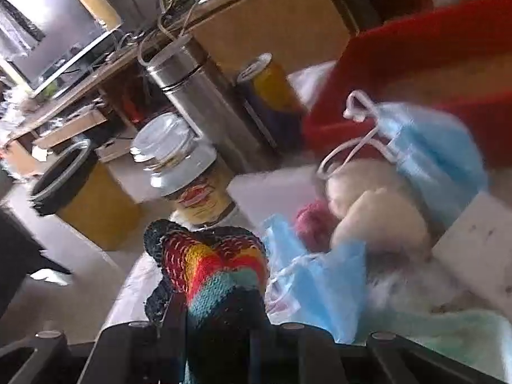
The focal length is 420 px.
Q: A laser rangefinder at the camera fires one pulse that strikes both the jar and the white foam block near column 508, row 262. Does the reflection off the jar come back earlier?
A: no
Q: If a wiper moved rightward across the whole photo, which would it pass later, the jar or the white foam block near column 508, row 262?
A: the white foam block
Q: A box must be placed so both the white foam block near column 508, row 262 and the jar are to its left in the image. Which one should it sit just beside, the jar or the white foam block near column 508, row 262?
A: the white foam block
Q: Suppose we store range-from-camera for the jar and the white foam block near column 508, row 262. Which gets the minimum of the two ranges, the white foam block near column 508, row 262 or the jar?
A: the white foam block
